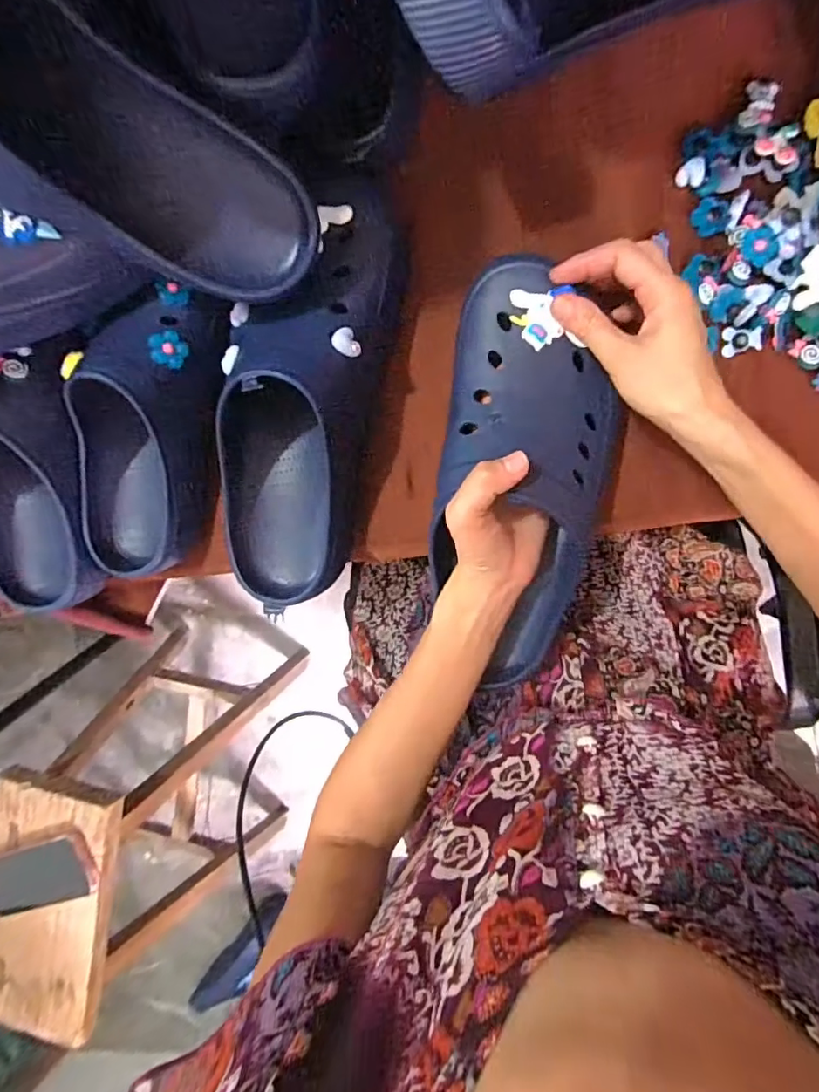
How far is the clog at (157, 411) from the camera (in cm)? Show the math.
Edge pixels: (162, 280), (139, 577)
Real size ≈ 22.0 cm
Size in pixels = sqrt((162 - 139)^2 + (577 - 280)^2) = 298 px
Focal length ≈ 540 px
Distance from the camera = focal length * real size / size in pixels = 540 * 22.0 / 298 = 39.9 cm
